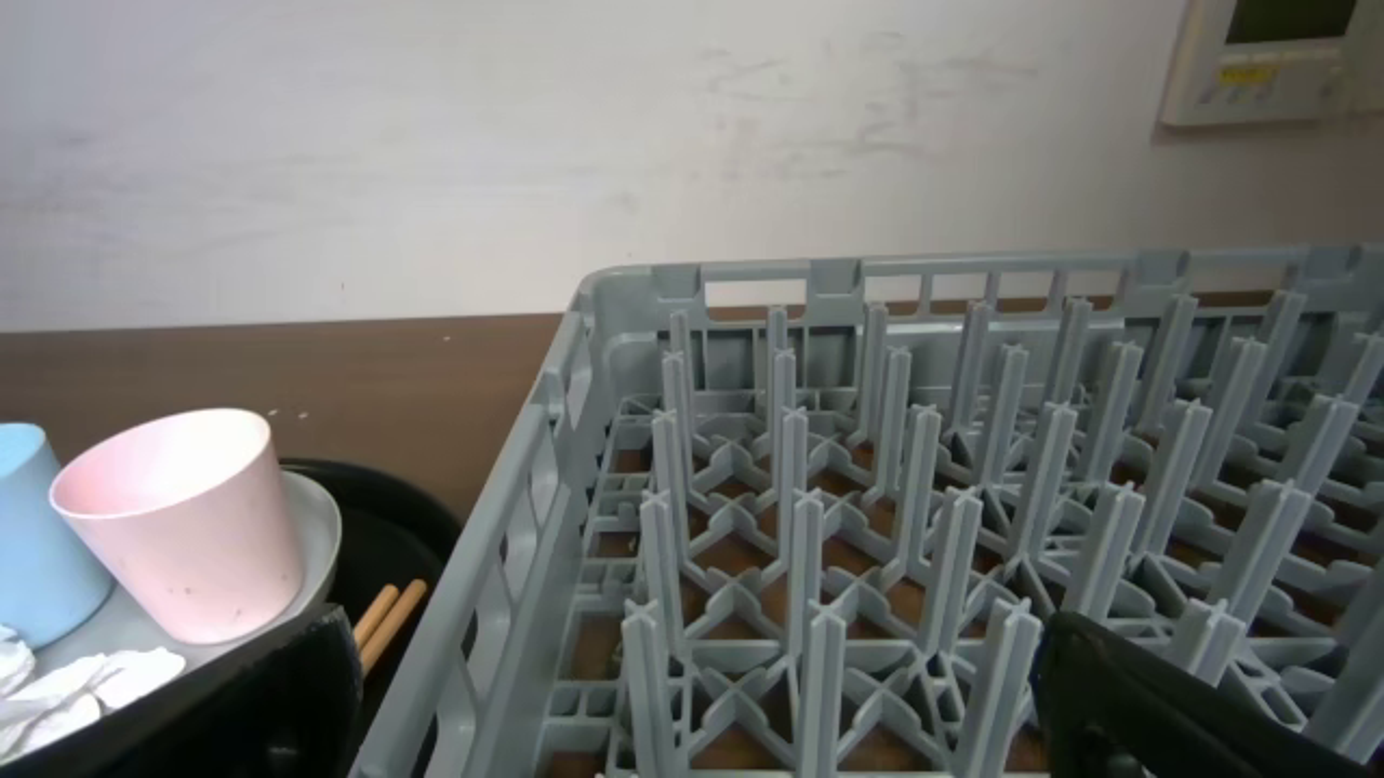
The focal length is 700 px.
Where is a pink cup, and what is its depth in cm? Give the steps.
Pixel: (228, 547)
Edges: (149, 421), (203, 642)
Size in pixels = sqrt((203 - 149)**2 + (642 - 421)**2) = 228 px
True size ~ 10.0 cm
Distance from the camera = focal length * true size / size in pixels = 700 * 10.0 / 228 = 30.7 cm
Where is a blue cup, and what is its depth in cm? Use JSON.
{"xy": [55, 580], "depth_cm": 31.2}
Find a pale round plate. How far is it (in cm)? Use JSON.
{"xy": [117, 629], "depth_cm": 32.5}
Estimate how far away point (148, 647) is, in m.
0.315
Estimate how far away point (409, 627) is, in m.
0.316
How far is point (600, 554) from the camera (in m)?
0.345
